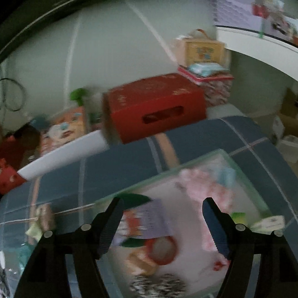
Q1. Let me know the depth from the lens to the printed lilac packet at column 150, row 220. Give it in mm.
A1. 189 mm

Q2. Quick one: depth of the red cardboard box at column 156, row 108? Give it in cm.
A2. 46.0 cm

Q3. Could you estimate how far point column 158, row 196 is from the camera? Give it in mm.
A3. 269 mm

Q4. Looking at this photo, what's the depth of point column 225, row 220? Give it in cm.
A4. 6.9 cm

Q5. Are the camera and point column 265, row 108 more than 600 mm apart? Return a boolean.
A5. true

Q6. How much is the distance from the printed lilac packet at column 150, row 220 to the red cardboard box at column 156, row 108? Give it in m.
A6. 0.364 m

